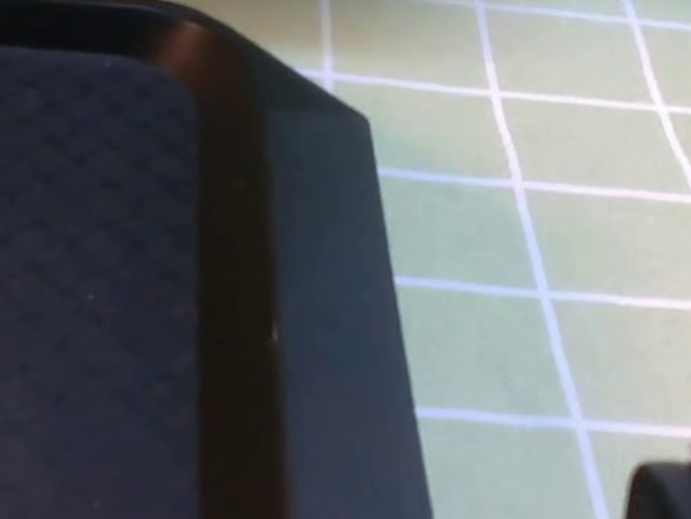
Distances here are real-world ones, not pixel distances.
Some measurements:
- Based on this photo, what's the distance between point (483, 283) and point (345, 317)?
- 4.9 centimeters
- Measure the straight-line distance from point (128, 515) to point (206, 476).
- 1.7 centimeters
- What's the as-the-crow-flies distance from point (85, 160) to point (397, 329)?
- 8.6 centimeters
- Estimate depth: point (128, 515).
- 23.0 centimeters
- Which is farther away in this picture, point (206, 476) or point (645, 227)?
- point (645, 227)
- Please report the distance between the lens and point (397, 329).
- 26.3 centimeters
